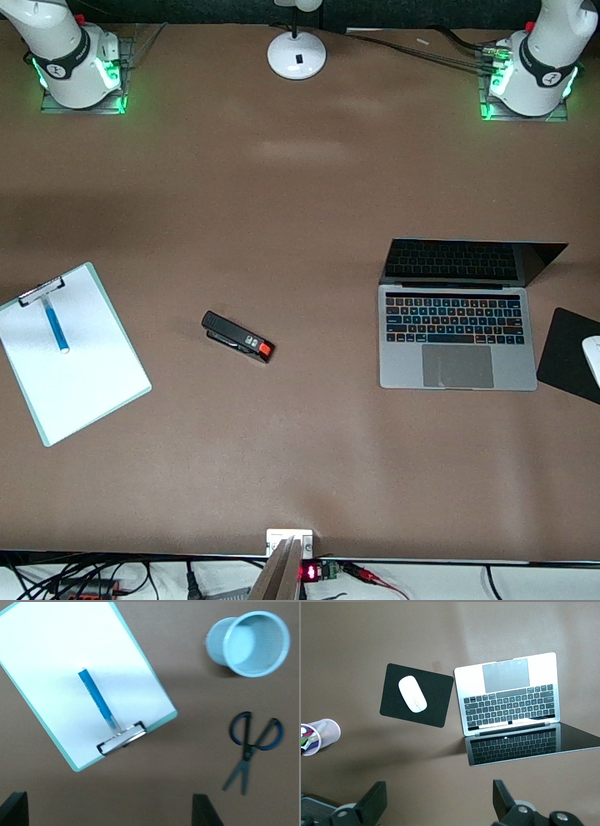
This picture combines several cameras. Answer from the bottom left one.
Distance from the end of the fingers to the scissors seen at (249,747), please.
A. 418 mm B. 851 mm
A
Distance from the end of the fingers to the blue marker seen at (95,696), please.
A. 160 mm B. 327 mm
B
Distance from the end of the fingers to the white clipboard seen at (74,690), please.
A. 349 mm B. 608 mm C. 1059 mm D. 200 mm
A
